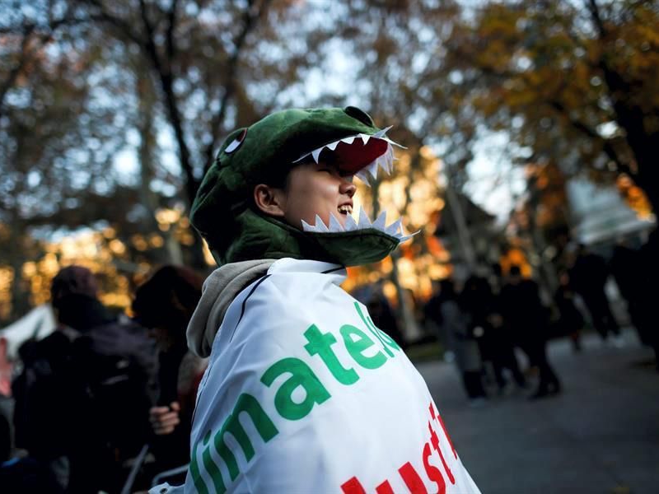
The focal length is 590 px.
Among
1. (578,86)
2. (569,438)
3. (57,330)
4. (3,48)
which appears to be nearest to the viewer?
(57,330)

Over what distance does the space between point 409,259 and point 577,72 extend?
27.0m

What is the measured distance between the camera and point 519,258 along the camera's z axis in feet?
119

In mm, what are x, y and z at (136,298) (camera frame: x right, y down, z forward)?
(-888, 236, 2693)

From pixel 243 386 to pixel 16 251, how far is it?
16557 mm

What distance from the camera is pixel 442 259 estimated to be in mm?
36176

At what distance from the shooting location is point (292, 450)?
104 cm

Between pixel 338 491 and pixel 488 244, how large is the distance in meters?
26.1

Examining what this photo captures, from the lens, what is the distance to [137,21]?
9.08m

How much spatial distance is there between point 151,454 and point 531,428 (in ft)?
14.3

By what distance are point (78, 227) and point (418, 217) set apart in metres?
14.3

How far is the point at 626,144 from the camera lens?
289 inches

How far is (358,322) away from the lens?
4.24 feet

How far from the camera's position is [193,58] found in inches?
372

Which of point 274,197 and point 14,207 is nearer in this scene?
point 274,197

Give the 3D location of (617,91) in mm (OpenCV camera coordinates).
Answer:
(3108, -1676, 6341)

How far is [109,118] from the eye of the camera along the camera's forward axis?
1214cm

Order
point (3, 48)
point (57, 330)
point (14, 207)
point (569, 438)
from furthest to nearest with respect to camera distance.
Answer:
point (14, 207) → point (3, 48) → point (569, 438) → point (57, 330)

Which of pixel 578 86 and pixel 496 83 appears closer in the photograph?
pixel 578 86

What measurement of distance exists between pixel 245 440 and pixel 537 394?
7037 millimetres

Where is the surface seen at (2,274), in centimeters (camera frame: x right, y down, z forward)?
(-1431, 121, 2560)

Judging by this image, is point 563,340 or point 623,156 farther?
point 563,340

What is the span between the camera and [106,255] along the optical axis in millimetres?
24412
